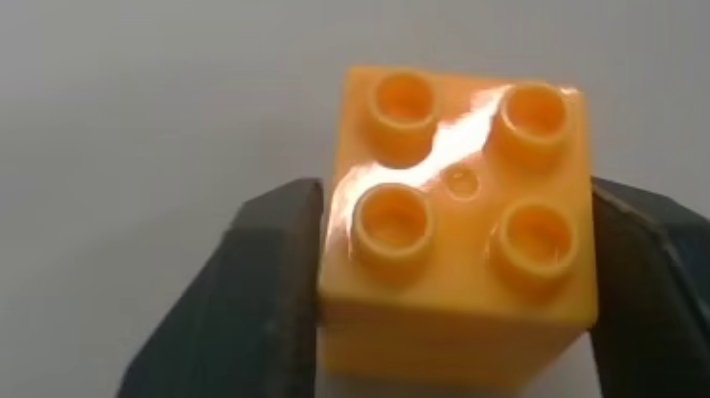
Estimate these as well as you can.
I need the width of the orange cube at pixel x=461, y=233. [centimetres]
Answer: 3.1 cm
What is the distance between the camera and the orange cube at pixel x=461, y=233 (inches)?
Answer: 3.4 in
